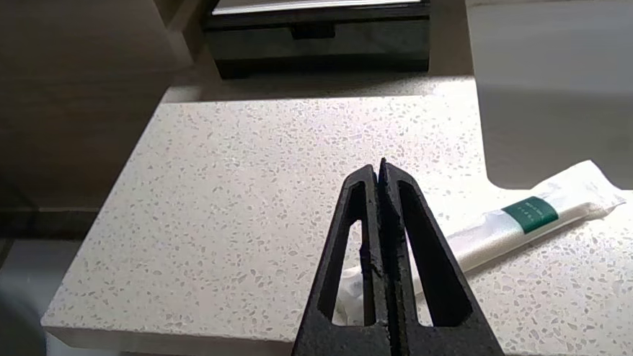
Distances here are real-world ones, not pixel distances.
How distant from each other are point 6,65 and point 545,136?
65.4 cm

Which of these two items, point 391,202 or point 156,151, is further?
point 156,151

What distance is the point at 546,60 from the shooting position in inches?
22.63

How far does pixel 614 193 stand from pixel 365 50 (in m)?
0.247

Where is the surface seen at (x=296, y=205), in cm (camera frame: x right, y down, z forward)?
(-1.5, 2.2, 36.7)

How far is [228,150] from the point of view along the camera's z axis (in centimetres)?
42.6

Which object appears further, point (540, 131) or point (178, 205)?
point (540, 131)

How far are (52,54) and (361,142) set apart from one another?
38.1cm

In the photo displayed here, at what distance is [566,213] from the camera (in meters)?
0.308

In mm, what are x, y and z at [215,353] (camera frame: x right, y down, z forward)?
(-69, 122, 320)

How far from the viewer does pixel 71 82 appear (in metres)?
0.576

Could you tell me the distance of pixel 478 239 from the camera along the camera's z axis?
305 mm

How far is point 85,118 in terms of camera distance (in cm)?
62.2

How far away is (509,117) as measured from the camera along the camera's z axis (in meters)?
0.597

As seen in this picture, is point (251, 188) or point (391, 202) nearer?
point (391, 202)

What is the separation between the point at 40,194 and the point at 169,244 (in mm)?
536

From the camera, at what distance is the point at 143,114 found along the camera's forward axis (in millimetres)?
601

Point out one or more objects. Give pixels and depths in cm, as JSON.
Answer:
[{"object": "long packet", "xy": [511, 224], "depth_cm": 30.7}, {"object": "box", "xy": [318, 34], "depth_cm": 44.3}]
